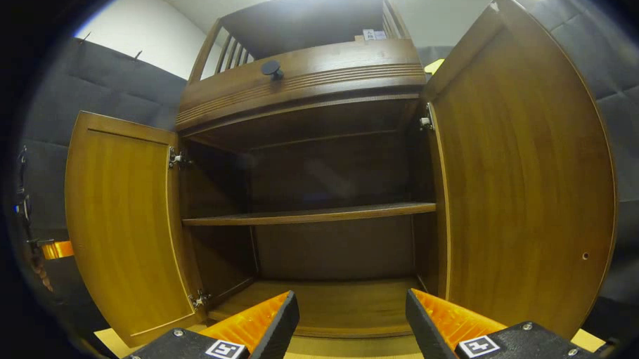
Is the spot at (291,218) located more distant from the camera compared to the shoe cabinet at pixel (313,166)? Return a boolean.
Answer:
False
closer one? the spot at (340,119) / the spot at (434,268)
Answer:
The spot at (434,268)
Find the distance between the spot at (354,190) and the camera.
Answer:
Approx. 70.1 cm
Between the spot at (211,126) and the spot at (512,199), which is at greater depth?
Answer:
The spot at (211,126)
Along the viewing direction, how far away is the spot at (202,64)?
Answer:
Approx. 54.2 cm
